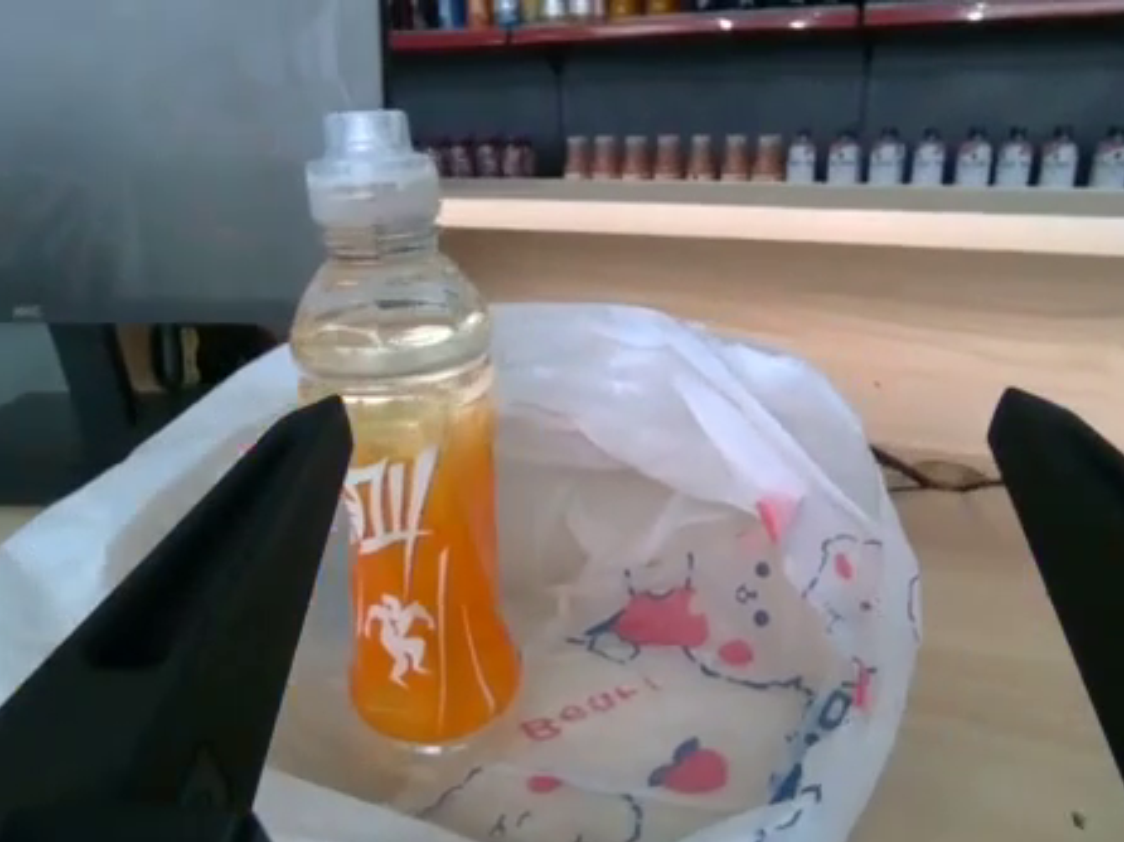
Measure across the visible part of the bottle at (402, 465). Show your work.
True size ≈ 22.8 cm
Endpoints: (371, 112), (427, 750)
Apparent size = √((427 − 371)² + (750 − 112)²) = 640 px
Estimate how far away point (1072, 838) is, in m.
0.286
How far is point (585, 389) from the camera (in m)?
0.388
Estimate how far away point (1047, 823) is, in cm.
29.2
